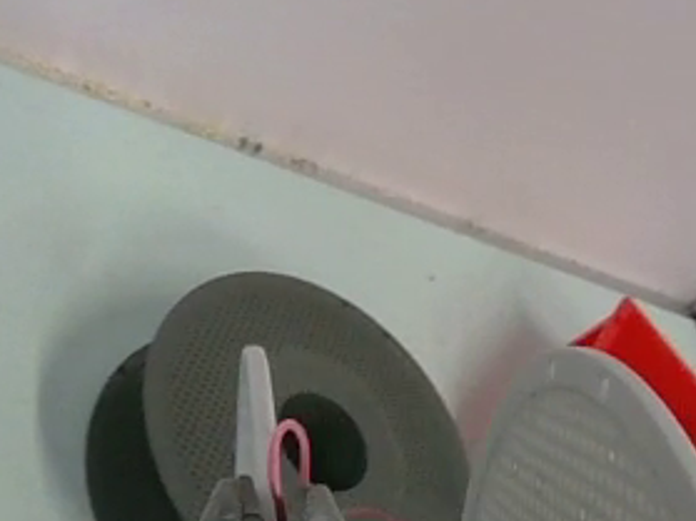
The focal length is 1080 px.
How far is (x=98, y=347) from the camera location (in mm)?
562

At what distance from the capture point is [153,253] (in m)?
0.630

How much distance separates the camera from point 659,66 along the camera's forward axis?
782 mm

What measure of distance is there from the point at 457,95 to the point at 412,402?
265 millimetres

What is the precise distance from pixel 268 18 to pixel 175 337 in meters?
0.257

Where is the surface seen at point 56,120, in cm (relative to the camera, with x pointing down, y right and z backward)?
(-8.2, -17.5, -64.3)

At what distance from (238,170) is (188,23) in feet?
0.335

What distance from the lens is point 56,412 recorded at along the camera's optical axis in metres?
0.522

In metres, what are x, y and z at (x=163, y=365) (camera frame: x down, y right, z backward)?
(0.049, -0.087, -0.495)

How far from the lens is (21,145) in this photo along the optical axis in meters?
0.614

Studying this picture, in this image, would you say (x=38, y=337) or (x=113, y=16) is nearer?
(x=38, y=337)

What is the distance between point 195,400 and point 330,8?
29.9cm

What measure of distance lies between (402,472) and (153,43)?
1.033ft

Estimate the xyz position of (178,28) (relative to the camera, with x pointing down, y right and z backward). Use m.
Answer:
(-0.141, -0.106, -0.677)

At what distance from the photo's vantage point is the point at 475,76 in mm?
757

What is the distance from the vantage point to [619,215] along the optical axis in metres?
0.920

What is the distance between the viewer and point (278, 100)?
0.741 m

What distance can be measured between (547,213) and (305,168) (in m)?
0.224

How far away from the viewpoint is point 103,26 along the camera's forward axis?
0.663 m
